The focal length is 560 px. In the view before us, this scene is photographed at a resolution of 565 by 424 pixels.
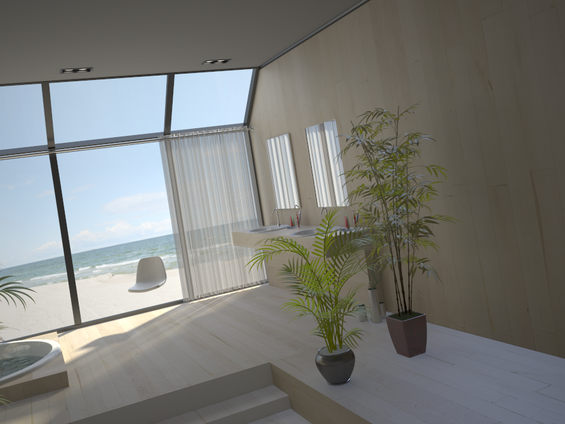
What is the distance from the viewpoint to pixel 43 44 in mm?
4522

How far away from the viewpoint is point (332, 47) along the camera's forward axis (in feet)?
17.3

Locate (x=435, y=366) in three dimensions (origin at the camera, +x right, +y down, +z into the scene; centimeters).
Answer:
(99, 100, 375)

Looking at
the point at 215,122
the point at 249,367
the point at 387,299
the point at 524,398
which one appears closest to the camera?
the point at 524,398

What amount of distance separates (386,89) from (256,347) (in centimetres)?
240

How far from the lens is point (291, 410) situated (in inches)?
160

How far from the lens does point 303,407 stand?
389cm

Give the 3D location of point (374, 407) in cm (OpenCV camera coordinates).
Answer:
(52, 110, 328)

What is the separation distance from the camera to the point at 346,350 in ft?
12.1

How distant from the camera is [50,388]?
4.44 metres

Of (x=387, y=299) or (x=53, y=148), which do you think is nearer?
(x=387, y=299)

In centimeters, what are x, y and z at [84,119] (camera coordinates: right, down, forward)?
(-584, -274, 1628)

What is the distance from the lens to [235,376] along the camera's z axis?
4.22 meters

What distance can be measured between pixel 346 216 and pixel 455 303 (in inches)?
56.3

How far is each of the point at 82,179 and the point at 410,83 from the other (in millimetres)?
13750

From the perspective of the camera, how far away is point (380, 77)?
15.4 ft

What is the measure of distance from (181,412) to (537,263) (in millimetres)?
2591

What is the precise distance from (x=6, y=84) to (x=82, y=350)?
2.81 metres

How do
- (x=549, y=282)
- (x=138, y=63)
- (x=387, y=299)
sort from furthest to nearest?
(x=138, y=63)
(x=387, y=299)
(x=549, y=282)

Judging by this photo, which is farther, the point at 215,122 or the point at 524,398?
the point at 215,122

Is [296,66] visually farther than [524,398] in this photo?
Yes

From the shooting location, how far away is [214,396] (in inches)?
163

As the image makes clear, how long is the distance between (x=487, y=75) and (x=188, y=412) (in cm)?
308
